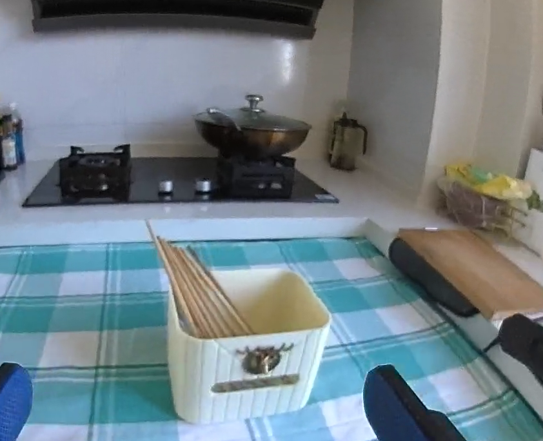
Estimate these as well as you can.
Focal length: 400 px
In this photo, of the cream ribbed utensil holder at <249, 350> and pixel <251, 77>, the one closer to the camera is the cream ribbed utensil holder at <249, 350>.
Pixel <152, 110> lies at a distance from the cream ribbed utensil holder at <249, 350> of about 1043 millimeters.
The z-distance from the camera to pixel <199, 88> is 1238 millimeters.
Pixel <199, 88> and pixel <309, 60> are 395 millimeters apart.
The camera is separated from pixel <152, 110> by 1215 millimeters.
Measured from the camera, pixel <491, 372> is 502 millimeters away.
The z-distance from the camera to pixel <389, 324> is 617 millimeters.
